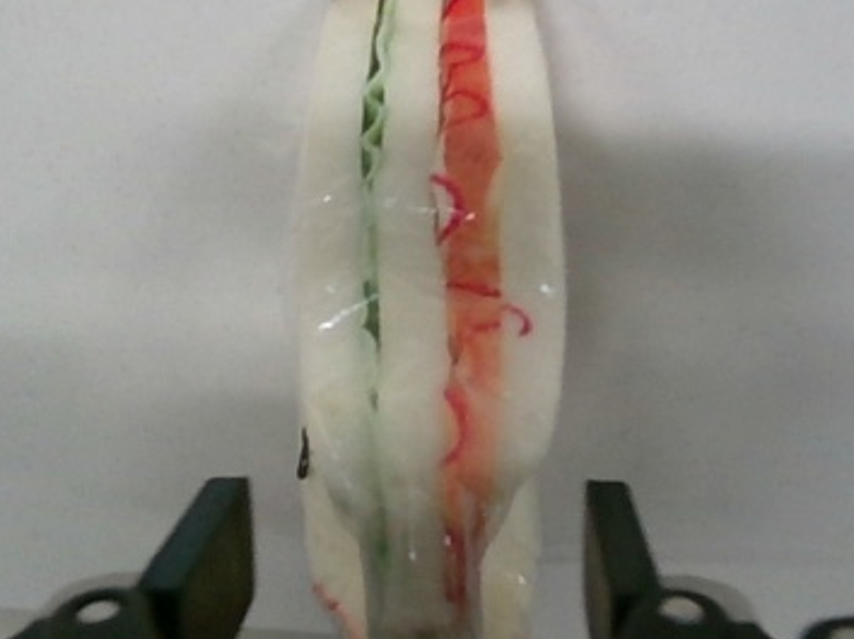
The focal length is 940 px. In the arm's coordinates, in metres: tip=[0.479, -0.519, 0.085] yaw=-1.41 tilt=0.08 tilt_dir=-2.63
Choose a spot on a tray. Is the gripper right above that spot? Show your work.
Tray: pixel (3, 112)
Going straight down, the gripper lands at: (422, 519)
Error right in the picture ≈ -0.100 m
Error up in the picture ≈ 0.063 m
Picture right, in the arm's axes = (cos(yaw), sin(yaw)) = (cos(-1.41), sin(-1.41)) = (0.160, -0.987)
Picture up, in the arm's axes = (-sin(yaw), cos(yaw)) = (0.987, 0.160)
Move = error right × picture right + error up × picture up = -0.100 × (0.160, -0.987) + 0.063 × (0.987, 0.160) = (0.046, 0.109) m
Target = tip + move = (0.479, -0.519) + (0.046, 0.109) = (0.525, -0.410) m
Distance to move = √(0.046² + 0.109²) = 0.118 m
Lined up (within 0.02 m)? 0.118 ≥ 0.02, so no
